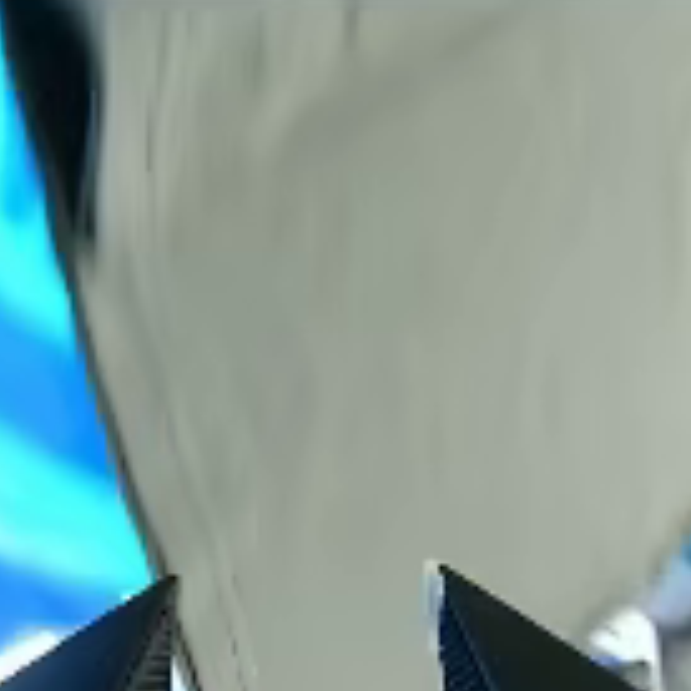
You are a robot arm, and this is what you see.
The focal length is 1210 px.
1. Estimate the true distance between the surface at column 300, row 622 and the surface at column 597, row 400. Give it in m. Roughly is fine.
0.16 meters
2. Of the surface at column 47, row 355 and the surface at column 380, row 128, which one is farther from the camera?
the surface at column 380, row 128
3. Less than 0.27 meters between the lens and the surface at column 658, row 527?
no
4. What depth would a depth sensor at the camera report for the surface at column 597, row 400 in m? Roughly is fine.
0.46 meters
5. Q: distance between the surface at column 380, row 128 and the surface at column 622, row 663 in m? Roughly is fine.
0.33 meters
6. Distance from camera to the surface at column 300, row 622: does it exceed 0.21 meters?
yes
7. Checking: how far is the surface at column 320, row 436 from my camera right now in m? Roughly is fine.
0.34 meters
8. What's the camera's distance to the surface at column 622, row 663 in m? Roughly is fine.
0.56 meters
